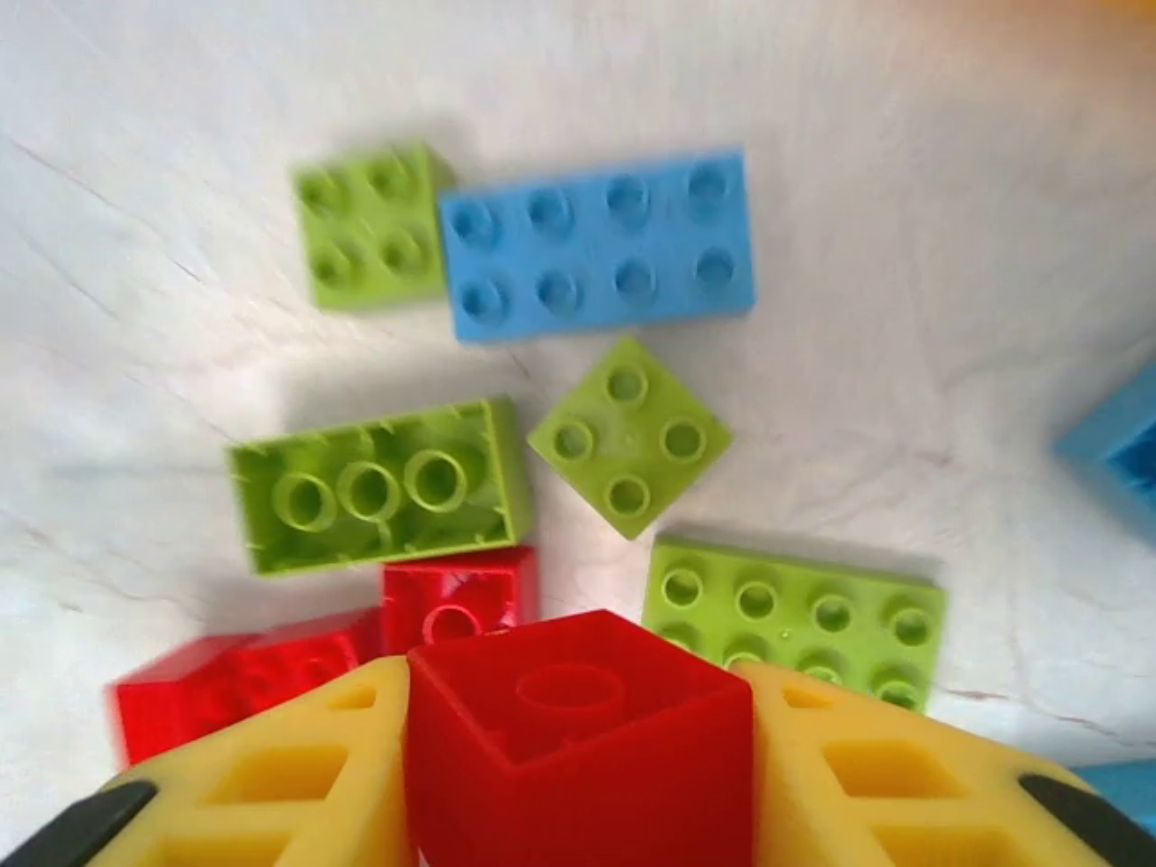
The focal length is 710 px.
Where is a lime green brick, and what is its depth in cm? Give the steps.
Pixel: (627, 438)
Edges: (578, 492), (682, 384)
Apparent size = sqrt((682 - 578)**2 + (492 - 384)**2) = 150 px
Actual size ~ 3.2 cm
Depth = focal length * actual size / apparent size = 710 * 3.2 / 150 = 15.1 cm
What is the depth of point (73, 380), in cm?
19.3
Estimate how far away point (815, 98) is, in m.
0.154
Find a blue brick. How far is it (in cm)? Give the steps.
Pixel: (624, 244)
Edges: (448, 265), (748, 230)
Apparent size = sqrt((748 - 448)**2 + (265 - 230)**2) = 302 px
Actual size ~ 6.2 cm
Depth = focal length * actual size / apparent size = 710 * 6.2 / 302 = 14.6 cm
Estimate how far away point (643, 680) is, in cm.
8.0
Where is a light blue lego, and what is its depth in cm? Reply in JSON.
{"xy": [1109, 450], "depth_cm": 12.9}
